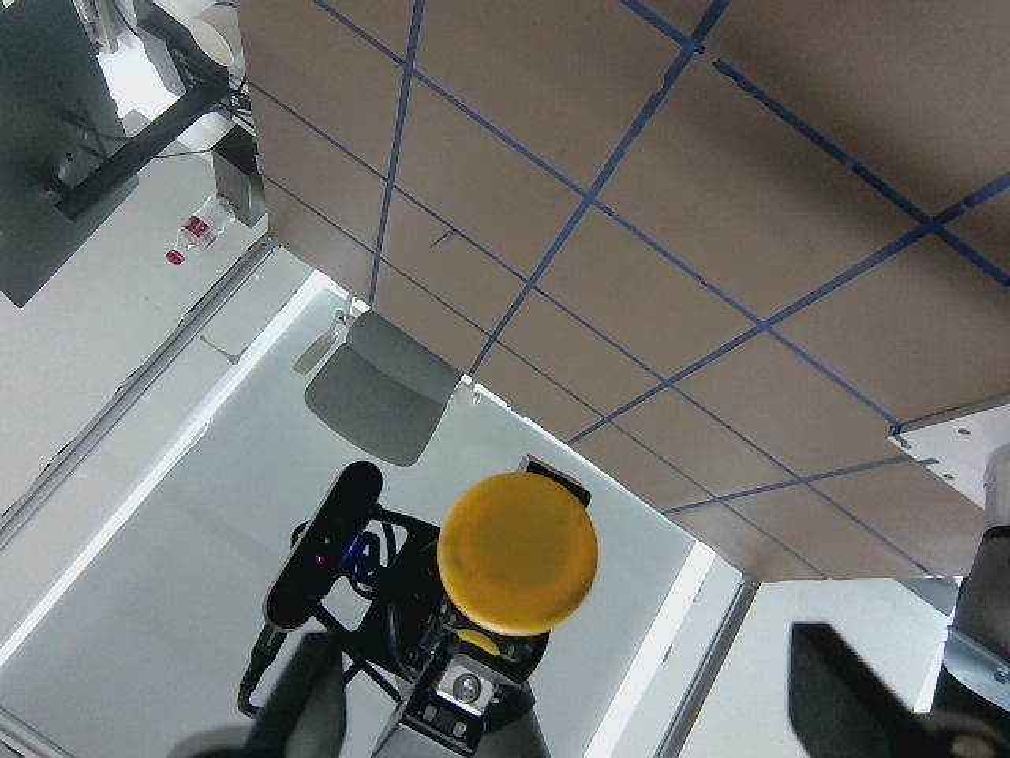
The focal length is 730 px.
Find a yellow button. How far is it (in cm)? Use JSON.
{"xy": [516, 540], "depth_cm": 18.4}
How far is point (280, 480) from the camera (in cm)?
235.2
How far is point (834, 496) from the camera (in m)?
1.042
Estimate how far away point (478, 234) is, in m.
0.995
